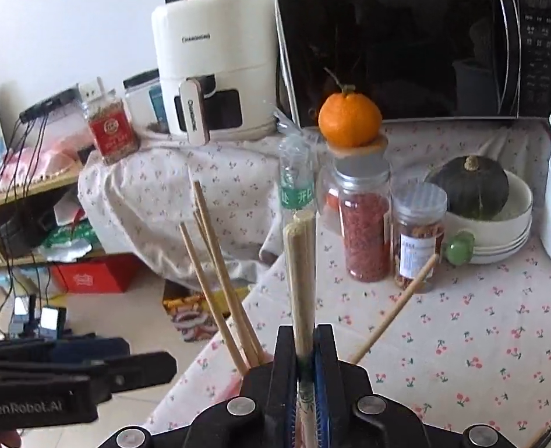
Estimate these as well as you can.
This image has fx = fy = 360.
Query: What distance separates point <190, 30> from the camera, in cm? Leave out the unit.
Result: 54.7
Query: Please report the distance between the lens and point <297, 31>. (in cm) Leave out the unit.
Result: 47.8
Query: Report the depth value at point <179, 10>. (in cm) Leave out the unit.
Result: 53.3
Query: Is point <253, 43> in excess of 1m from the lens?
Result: No.
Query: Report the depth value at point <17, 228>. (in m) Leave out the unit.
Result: 0.876
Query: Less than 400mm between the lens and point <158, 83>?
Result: No.
